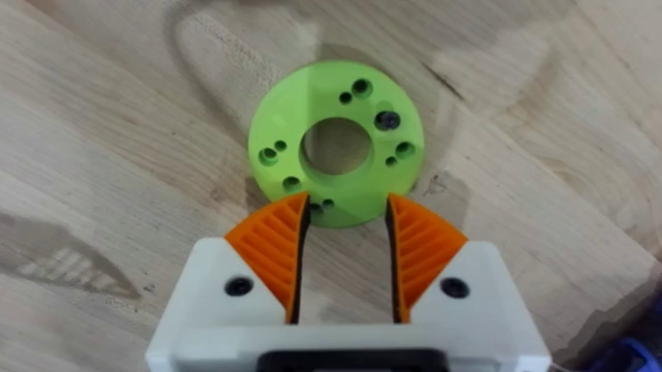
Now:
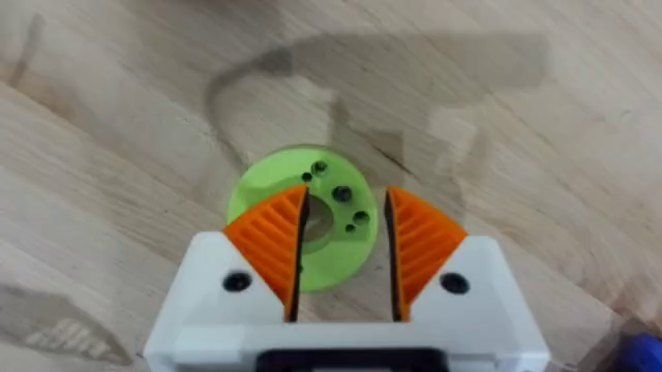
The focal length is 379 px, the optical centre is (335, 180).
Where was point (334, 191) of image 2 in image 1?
[377, 117]
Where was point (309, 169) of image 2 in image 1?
[349, 89]
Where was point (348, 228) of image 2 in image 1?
[388, 161]
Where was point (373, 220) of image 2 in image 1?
[418, 156]
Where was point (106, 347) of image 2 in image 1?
[110, 280]
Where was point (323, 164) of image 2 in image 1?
[365, 83]
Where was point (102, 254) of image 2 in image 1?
[101, 180]
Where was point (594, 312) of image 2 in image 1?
[636, 260]
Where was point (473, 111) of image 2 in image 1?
[548, 25]
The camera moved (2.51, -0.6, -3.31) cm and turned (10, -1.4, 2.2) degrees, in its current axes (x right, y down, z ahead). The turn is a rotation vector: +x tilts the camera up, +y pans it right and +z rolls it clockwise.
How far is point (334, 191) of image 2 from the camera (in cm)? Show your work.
Match in image 1: (377, 117)
Lens distortion: small
With the camera's turn undone = (377, 117) rotated by (-10, 1.4, -2.2) degrees = (385, 182)
Parallax in x = 385 − 334 = 51 px
Pixels from centre = 385 − 335 = 50 px
Depth = (focal length × move right − pixels from centre × move ahead) ÷ parallax = (379 × 2.51 − 50 × (-3.31)) ÷ 51 = (951.29 − (-165.5)) ÷ 51 = 1116.79 ÷ 51 = 21.9 cm
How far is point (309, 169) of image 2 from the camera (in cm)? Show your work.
Match in image 1: (349, 89)
Lens distortion: small
With the camera's turn undone = (349, 89) rotated by (-10, 1.4, -2.2) degrees = (356, 156)
Parallax in x = 356 − 309 = 47 px
Pixels from centre = 356 − 335 = 21 px
Depth = (focal length × move right − pixels from centre × move ahead) ÷ parallax = (379 × 2.51 − 21 × (-3.31)) ÷ 47 = (951.29 − (-69.51)) ÷ 47 = 1020.8 ÷ 47 = 21.7 cm
